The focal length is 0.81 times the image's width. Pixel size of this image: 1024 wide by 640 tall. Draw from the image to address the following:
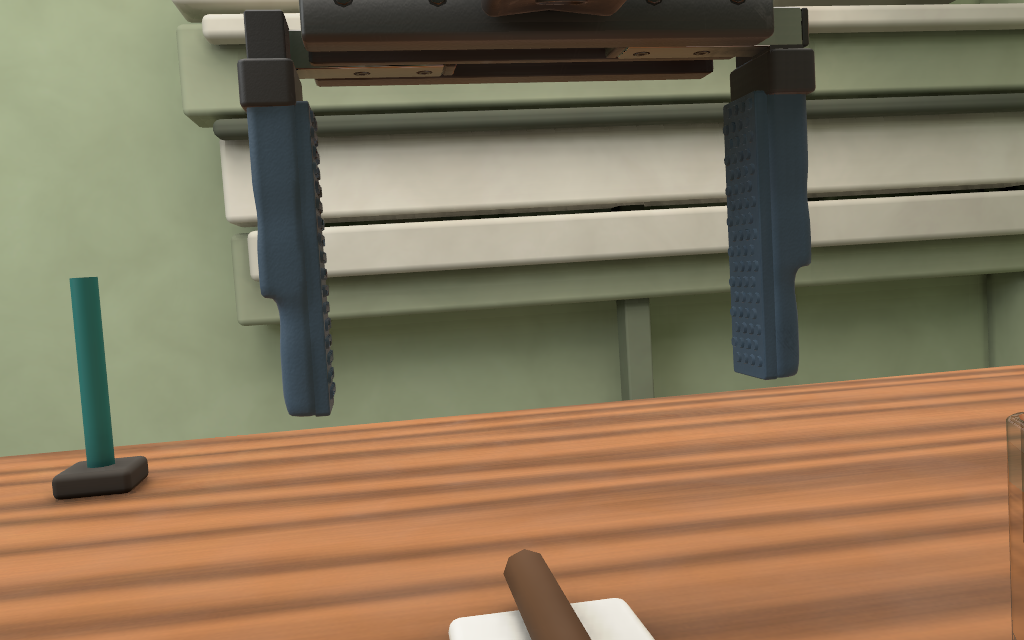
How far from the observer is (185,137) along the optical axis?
3.067 meters

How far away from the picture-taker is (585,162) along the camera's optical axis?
2966 mm

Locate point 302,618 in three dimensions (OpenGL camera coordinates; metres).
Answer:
(-0.074, -0.106, -0.296)

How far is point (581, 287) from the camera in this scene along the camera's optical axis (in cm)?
304.8

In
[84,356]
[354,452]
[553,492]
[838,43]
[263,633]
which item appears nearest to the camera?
[263,633]

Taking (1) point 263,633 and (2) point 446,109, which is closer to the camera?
(1) point 263,633

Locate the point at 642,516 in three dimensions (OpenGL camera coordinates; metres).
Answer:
(0.061, -0.092, -0.389)

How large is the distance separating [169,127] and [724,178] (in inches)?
80.48

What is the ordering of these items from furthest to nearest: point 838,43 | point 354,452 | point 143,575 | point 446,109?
point 838,43
point 446,109
point 354,452
point 143,575

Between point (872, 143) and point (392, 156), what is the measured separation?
1794 mm

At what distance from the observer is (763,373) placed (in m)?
0.218

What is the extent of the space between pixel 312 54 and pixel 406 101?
2.716 metres

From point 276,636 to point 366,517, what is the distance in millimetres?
134

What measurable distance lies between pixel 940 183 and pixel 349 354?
236.2 centimetres

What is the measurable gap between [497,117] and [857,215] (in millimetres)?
1398

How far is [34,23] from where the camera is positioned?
2.966 metres

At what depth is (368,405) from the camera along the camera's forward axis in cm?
322.3

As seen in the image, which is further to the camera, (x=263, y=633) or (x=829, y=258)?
(x=829, y=258)

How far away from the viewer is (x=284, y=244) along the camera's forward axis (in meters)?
0.195

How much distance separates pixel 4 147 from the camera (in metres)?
2.971

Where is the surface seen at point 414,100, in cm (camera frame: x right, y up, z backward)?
(-33.0, 74.3, -282.0)

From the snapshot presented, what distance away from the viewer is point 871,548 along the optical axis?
12.96 inches

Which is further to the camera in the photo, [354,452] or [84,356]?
[354,452]
